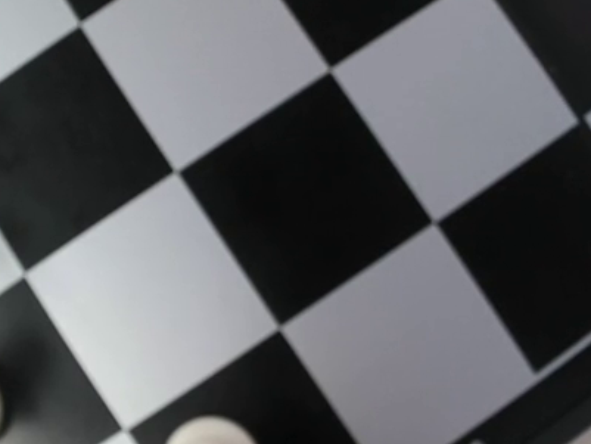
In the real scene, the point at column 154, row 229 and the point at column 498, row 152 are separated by 6.0 centimeters, point to point.
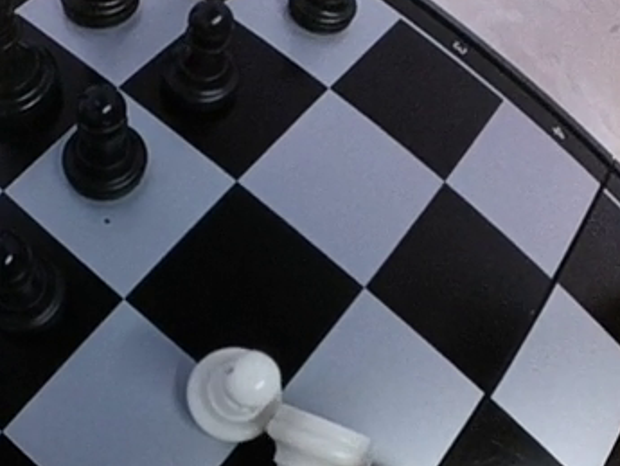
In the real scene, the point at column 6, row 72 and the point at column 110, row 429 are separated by 6.7 centimeters, point to point.
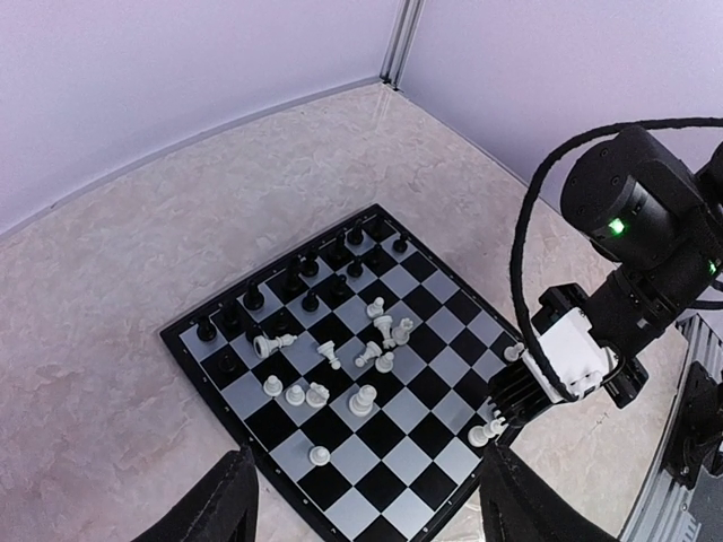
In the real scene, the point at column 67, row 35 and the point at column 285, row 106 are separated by 36.6 centimeters, point to point.
